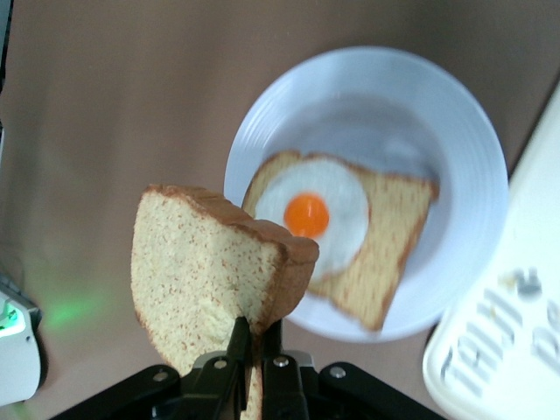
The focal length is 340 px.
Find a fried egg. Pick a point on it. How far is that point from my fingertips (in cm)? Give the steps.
Where the fingertips would meet: at (259, 334), depth ~ 16.4 cm
Fried egg: at (316, 199), depth ~ 25.7 cm
Ahead = object depth - fingertip depth = 25.7 - 16.4 = 9.3 cm
Right of the fingertips ~ 3.7 cm
Down from the fingertips ~ -6.9 cm
Straight-line distance = sqrt(ahead**2 + right**2 + down**2) = sqrt(9.3**2 + 3.7**2 + (-6.9)**2) = 12.2 cm
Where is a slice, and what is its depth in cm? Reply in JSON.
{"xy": [211, 266], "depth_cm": 17.2}
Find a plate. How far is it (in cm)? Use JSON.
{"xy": [376, 107], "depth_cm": 27.0}
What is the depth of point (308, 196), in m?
0.259
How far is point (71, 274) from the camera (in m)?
0.500
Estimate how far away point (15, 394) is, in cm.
51.6
